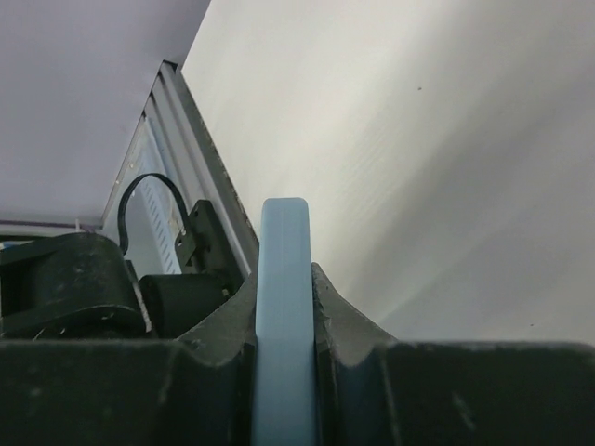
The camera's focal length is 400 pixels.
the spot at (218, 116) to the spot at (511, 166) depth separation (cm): 19.3
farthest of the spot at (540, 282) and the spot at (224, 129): spot at (224, 129)
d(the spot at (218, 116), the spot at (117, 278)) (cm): 17.9
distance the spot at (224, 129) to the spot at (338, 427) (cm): 31.8
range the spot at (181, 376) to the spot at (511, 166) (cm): 16.7
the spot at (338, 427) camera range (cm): 6.1
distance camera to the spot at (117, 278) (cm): 24.3
